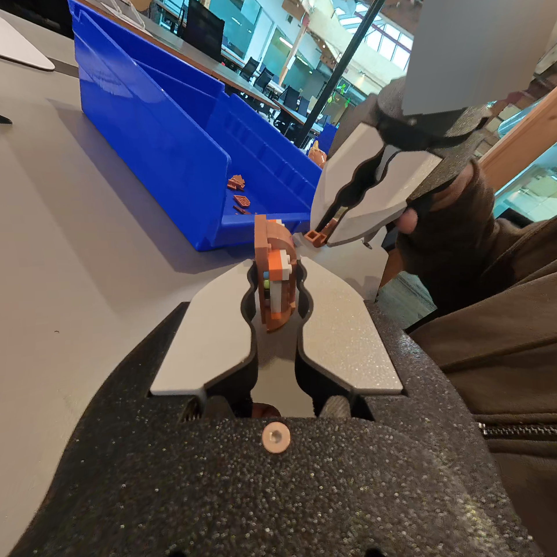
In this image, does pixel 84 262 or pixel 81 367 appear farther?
pixel 84 262

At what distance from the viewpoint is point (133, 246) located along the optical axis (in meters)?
0.201

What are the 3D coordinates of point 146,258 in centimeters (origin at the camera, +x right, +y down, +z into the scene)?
(-11.3, -1.7, 20.0)

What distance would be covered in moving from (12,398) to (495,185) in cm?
190.4

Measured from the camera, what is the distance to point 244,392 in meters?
0.075

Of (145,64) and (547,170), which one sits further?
(547,170)

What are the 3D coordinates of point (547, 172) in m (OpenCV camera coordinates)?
(4.344, -1.710, 3.769)

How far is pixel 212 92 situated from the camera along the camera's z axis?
1.310 feet

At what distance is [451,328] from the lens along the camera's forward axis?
0.765ft

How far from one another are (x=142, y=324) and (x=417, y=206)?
209mm

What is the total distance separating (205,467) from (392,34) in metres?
7.116

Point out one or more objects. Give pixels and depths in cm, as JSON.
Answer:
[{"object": "blue plastic bin", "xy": [156, 144], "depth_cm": 22.2}, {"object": "plain grey table", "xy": [60, 241], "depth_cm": 17.0}, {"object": "orange-brown lego model", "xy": [275, 280], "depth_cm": 11.9}]

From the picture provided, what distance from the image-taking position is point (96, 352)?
136 millimetres

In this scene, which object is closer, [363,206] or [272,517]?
[272,517]

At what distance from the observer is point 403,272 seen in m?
3.518

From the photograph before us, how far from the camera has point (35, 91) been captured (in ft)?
0.909

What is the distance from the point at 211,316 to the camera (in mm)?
87

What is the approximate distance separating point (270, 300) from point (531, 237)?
0.309m
